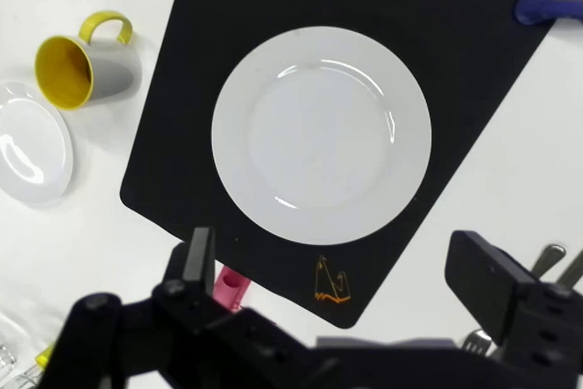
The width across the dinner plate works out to 241 mm.
